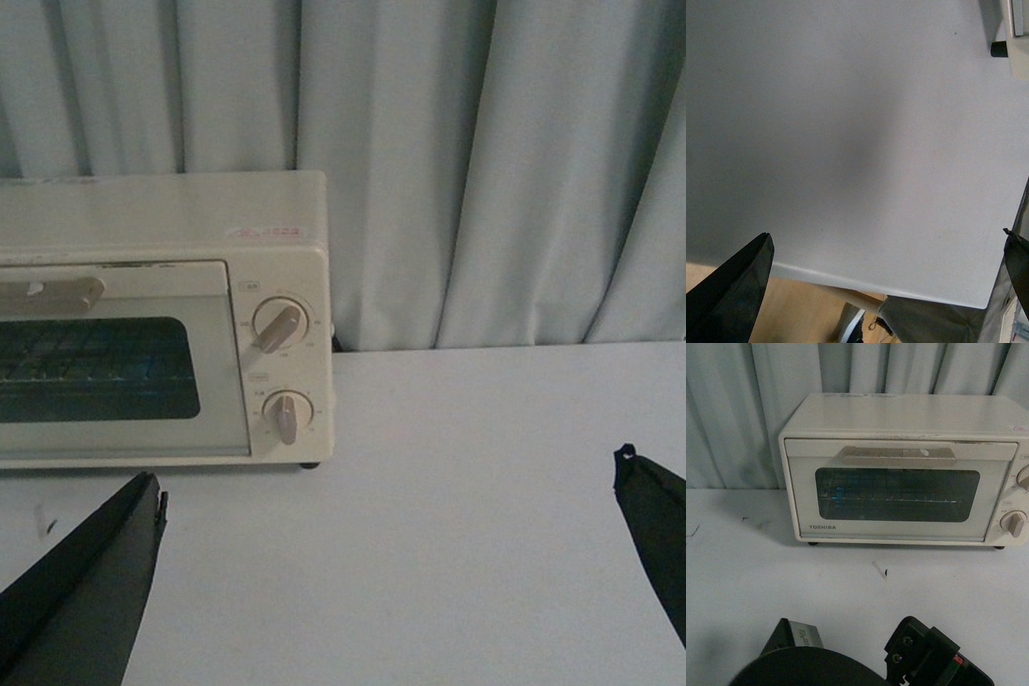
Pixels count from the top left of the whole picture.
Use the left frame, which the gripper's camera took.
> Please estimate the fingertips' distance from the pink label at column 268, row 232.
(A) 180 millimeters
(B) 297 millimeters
(B)
